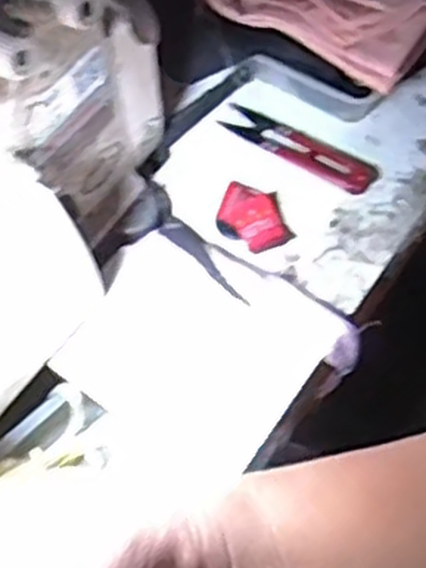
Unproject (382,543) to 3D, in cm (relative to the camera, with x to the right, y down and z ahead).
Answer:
(6.0, 9.1, 30.9)

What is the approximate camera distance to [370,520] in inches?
12.16

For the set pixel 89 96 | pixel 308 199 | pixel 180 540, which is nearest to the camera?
pixel 180 540

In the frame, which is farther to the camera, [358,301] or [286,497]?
[358,301]

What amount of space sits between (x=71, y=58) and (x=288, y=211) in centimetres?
16.9

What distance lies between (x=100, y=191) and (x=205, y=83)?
10.8cm

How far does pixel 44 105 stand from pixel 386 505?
22.5 centimetres

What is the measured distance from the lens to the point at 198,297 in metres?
0.472

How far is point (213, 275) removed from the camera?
474mm

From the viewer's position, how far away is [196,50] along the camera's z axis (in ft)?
1.709

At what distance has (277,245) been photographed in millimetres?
487

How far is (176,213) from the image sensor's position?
0.500 metres

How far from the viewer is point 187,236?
1.609ft

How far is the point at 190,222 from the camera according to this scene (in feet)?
1.628

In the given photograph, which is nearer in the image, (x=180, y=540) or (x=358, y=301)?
(x=180, y=540)

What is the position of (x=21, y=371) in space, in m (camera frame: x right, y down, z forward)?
(-0.094, 0.042, 0.430)

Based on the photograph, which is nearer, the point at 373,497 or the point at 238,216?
the point at 373,497

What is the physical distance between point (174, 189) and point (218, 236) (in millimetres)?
42

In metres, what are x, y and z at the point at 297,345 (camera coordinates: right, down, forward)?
(0.045, 0.033, 0.457)

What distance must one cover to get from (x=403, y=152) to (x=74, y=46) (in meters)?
0.224

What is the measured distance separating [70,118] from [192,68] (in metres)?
0.137

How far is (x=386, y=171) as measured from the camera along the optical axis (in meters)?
0.509

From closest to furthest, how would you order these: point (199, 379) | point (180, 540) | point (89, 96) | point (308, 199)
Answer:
1. point (180, 540)
2. point (89, 96)
3. point (199, 379)
4. point (308, 199)
